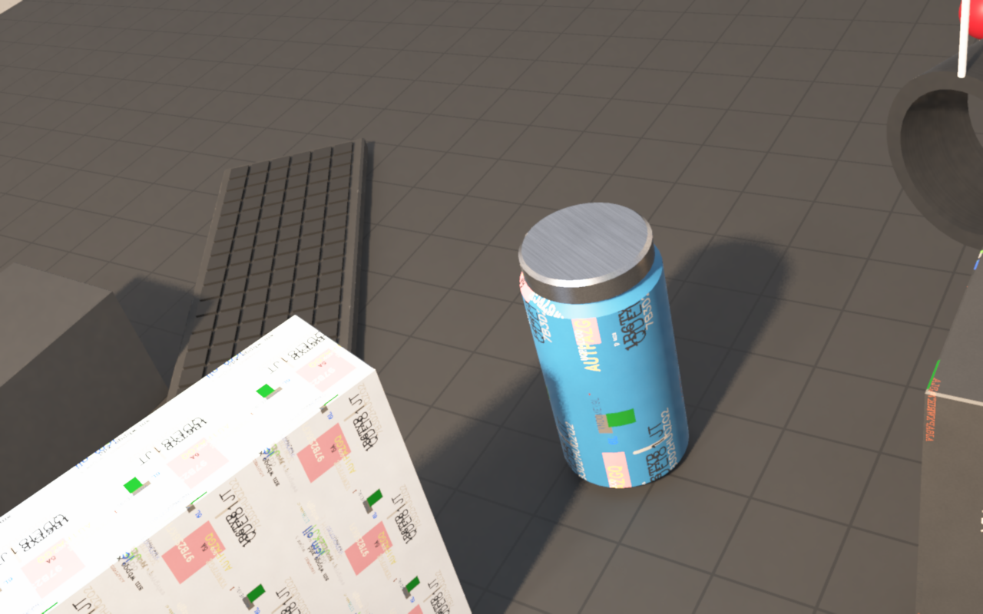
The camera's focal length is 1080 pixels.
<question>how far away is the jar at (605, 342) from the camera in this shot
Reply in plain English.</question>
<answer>532mm, roughly.</answer>
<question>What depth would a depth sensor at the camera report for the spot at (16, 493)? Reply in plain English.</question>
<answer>I'd say 673mm.</answer>
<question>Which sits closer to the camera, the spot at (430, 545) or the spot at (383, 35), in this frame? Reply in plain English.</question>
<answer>That would be the spot at (430, 545).</answer>
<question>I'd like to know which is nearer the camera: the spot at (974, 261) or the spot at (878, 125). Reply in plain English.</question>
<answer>The spot at (974, 261) is closer to the camera.</answer>
